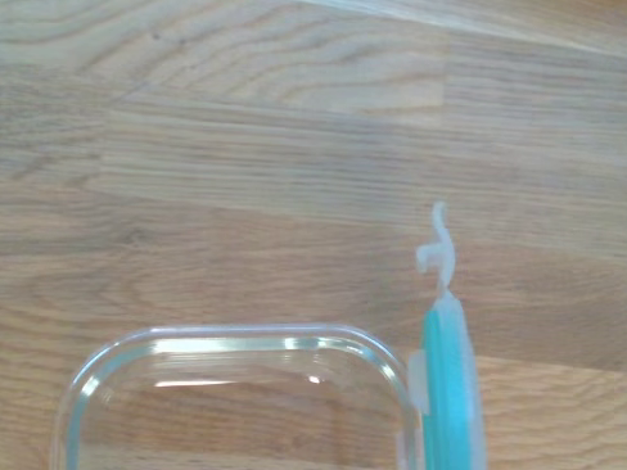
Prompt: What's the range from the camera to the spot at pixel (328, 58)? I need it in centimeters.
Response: around 35.1 centimeters

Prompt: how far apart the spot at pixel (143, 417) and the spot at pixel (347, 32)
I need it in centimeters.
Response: around 19.2 centimeters

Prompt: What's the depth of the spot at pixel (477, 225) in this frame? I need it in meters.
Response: around 0.354 meters

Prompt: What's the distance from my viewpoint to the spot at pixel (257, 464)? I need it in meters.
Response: around 0.316 meters

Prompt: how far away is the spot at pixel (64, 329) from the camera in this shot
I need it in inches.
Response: around 12.1 inches

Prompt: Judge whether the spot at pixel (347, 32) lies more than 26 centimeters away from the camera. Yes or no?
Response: yes

